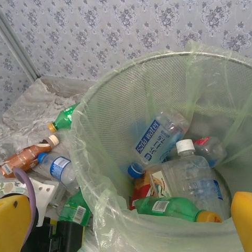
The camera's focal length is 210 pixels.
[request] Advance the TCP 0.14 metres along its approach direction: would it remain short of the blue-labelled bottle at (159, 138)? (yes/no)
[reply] yes
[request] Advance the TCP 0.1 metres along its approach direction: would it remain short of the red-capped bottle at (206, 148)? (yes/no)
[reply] yes
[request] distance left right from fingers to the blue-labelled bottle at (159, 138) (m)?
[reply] 0.055 metres to the right
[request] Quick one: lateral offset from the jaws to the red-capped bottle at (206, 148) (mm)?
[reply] 144 millimetres to the right
